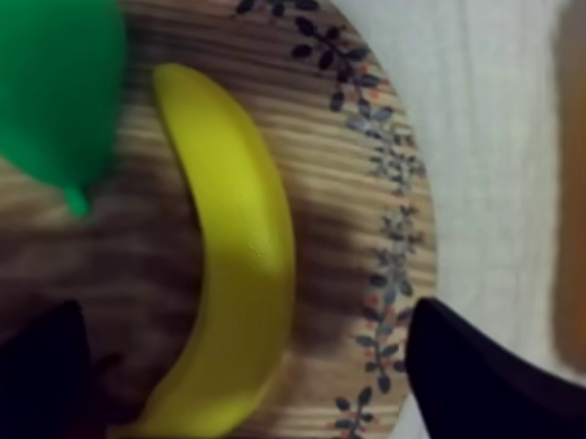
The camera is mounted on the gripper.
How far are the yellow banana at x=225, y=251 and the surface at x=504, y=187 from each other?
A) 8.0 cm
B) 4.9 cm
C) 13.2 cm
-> C) 13.2 cm
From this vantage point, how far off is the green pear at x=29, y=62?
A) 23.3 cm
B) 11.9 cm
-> B) 11.9 cm
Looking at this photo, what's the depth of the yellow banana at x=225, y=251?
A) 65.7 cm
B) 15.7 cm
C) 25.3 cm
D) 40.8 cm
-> B) 15.7 cm
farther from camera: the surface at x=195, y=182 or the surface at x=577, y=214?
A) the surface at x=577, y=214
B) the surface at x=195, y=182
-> A) the surface at x=577, y=214
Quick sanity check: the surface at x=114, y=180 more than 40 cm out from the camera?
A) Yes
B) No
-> B) No
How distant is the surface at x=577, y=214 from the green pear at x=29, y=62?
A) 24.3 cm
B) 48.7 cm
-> A) 24.3 cm
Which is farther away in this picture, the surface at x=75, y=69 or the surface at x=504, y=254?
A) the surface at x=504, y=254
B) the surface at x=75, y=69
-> A) the surface at x=504, y=254
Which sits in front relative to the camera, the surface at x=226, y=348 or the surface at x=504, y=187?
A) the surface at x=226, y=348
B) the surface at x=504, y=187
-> A) the surface at x=226, y=348
